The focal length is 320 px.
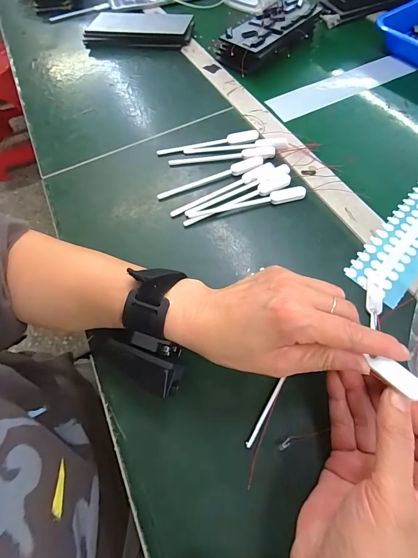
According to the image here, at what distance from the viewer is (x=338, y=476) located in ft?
0.793

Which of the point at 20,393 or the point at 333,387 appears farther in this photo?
the point at 20,393

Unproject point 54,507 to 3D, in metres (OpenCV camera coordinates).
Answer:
(-0.108, 0.157, 0.277)

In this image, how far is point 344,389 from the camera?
0.806ft

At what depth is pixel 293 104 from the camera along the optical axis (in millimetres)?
496

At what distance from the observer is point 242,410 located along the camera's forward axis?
0.292m

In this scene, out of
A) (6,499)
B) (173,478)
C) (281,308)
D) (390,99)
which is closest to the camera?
(281,308)

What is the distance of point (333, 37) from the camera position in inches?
22.48

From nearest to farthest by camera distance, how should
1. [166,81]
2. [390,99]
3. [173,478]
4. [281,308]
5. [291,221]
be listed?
[281,308], [173,478], [291,221], [390,99], [166,81]

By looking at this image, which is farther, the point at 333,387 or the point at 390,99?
the point at 390,99

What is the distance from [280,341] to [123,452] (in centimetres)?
16.8

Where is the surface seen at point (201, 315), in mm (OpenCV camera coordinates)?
(-4, 24, 250)

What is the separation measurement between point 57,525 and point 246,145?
41.0 centimetres

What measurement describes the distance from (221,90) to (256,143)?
15.5 cm

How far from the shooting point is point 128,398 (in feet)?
1.014

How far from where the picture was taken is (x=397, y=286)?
32.0 centimetres

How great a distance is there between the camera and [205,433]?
0.961 feet

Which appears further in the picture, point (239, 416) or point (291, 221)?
point (291, 221)

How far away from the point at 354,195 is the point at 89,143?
38.0 centimetres

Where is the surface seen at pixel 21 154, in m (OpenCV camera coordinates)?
(-0.795, -0.542, 1.360)

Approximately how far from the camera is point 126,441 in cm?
29.8

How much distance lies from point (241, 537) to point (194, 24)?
77.0 cm

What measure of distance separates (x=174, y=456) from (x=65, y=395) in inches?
7.51
